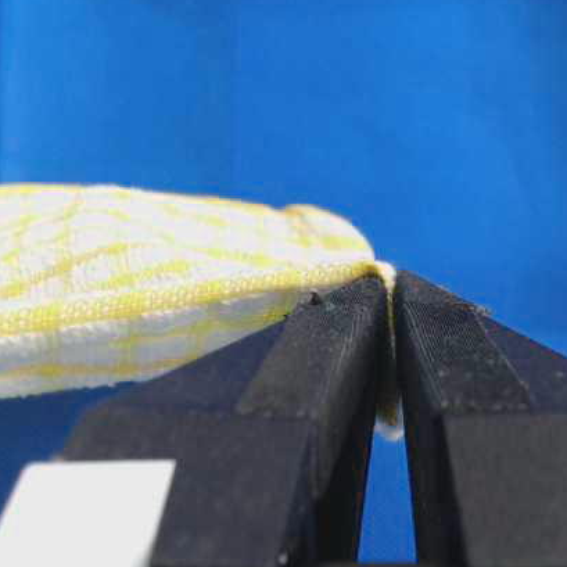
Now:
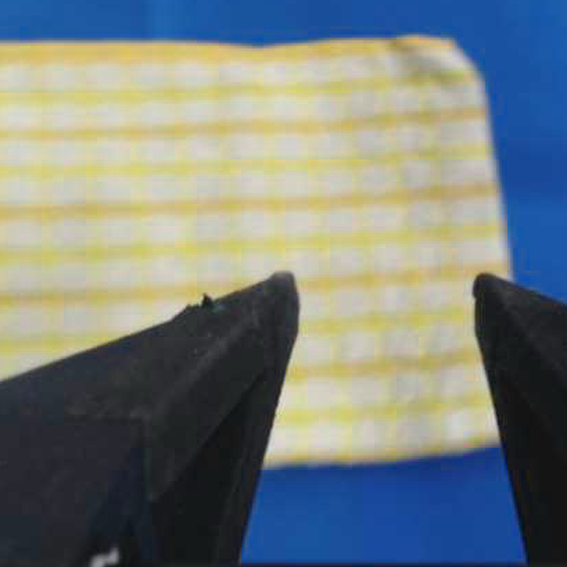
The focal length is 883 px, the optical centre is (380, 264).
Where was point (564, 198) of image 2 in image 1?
hidden
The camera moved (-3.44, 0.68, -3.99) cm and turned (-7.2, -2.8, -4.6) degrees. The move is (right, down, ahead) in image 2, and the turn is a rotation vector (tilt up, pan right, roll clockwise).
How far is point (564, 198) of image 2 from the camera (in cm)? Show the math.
In image 1: hidden, so can't triangulate
Depth by eye ≈ 29.3 cm
